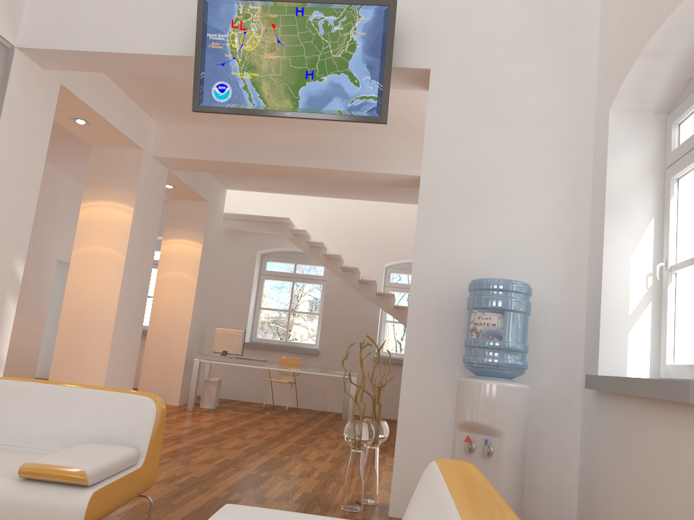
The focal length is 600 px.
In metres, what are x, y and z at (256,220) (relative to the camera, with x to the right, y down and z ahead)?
(-1.51, -0.66, 10.01)

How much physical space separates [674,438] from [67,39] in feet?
15.4

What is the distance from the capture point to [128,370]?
22.6 feet

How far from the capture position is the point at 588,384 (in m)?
3.40

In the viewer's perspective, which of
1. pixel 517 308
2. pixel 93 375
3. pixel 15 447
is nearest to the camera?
pixel 15 447

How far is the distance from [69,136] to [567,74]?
21.0 feet

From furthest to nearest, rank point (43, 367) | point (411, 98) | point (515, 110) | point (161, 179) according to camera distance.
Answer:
point (43, 367) → point (161, 179) → point (411, 98) → point (515, 110)

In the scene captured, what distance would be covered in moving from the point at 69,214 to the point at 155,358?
318 cm

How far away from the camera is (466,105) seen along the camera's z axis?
4132 millimetres

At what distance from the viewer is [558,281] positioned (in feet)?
12.7

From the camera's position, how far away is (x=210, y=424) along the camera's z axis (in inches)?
276

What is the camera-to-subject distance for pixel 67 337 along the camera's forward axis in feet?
21.4

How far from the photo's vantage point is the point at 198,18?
4203 mm

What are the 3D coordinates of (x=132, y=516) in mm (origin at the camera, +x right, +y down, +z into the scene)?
(-1127, 1348, 3157)

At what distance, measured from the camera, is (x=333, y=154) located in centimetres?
676

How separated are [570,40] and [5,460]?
4.12 meters

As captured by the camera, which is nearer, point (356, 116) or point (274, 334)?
point (356, 116)

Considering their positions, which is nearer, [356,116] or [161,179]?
[356,116]

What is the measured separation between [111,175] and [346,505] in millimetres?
4732

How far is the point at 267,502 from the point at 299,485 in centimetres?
61

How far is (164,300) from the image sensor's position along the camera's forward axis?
8.79 meters

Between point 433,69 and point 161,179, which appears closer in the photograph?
point 433,69

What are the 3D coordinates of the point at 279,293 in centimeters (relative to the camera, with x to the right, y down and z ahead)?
(-143, 71, 1274)
